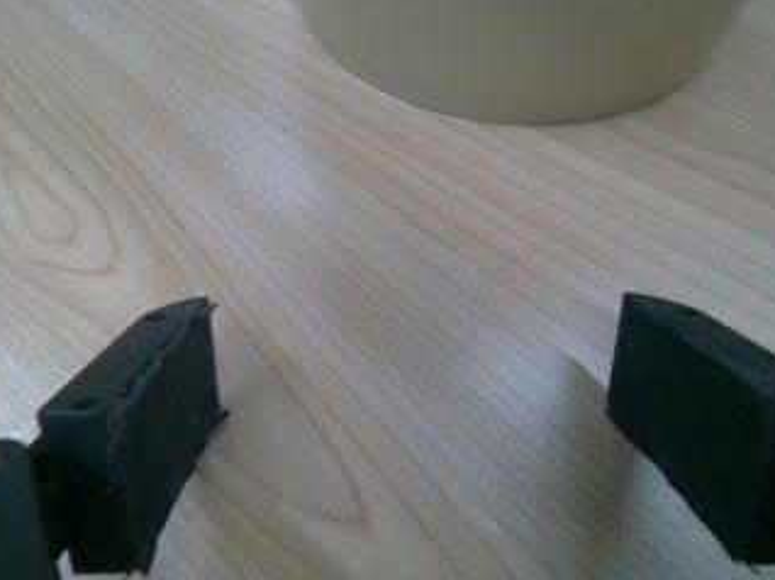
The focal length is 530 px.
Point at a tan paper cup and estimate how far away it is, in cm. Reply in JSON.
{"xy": [513, 59], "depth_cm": 12.2}
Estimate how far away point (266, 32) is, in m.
0.158
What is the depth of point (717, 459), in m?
0.066
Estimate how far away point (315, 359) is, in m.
0.107
